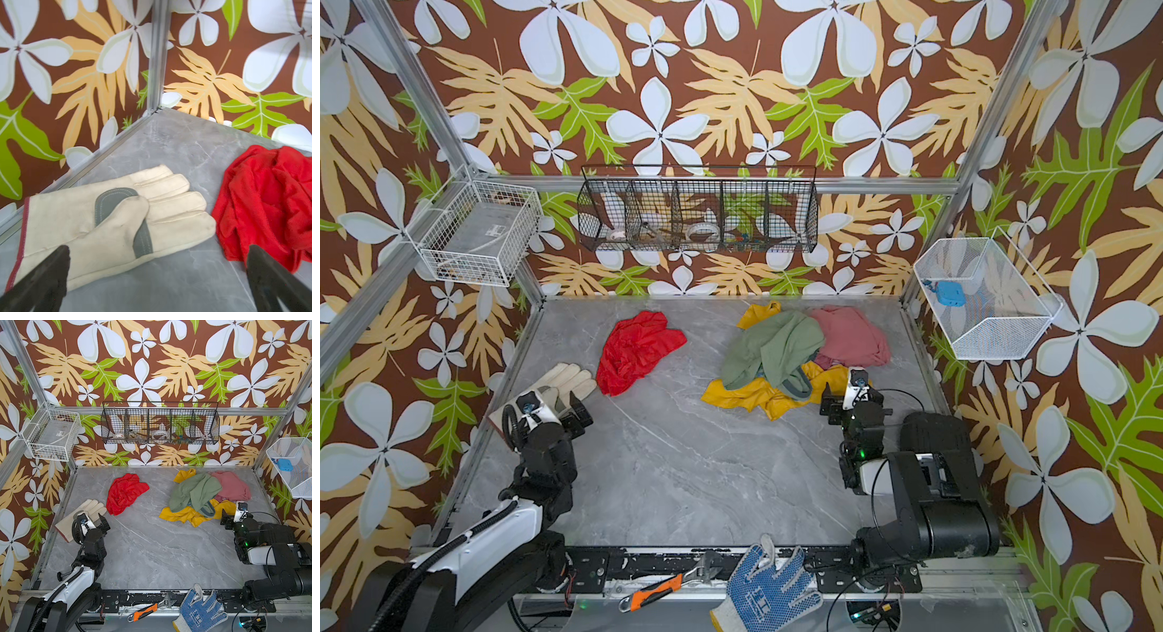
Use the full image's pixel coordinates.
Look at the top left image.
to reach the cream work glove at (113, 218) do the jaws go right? no
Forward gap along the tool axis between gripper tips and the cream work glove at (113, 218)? Estimated 11 centimetres.
